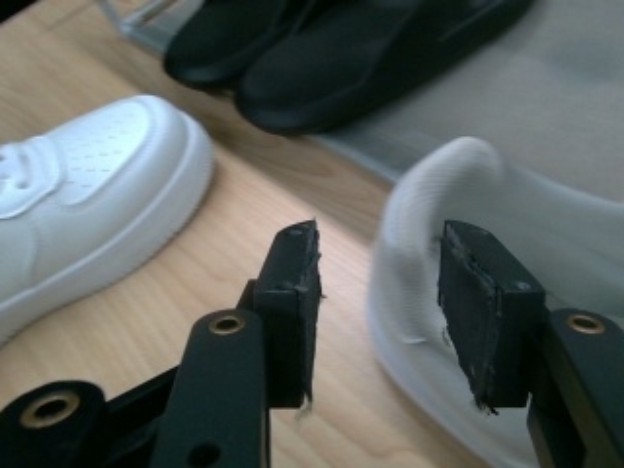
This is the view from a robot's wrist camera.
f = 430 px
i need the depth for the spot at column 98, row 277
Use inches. About 10.2 in from the camera.
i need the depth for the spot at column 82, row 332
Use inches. About 10.1 in from the camera.
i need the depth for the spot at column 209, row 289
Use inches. About 9.9 in from the camera.
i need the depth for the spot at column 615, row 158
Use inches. About 8.7 in from the camera.
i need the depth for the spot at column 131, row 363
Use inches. About 9.4 in from the camera.
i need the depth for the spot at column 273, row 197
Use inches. About 10.8 in from the camera.
